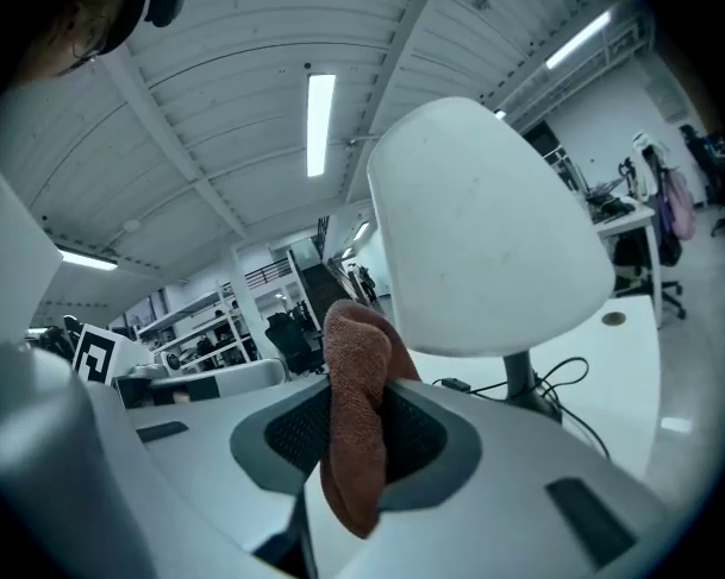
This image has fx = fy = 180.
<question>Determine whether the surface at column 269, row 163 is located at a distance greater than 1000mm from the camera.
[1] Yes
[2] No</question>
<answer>1</answer>
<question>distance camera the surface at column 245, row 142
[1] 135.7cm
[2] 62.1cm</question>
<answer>1</answer>
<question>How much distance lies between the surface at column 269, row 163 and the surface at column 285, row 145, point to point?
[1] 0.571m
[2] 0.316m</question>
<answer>2</answer>
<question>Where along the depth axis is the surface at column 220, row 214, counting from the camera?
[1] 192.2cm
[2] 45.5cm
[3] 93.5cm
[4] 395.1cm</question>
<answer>1</answer>
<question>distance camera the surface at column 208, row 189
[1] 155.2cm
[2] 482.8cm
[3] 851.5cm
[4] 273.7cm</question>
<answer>1</answer>
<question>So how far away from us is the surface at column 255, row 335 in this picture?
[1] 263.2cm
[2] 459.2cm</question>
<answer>1</answer>
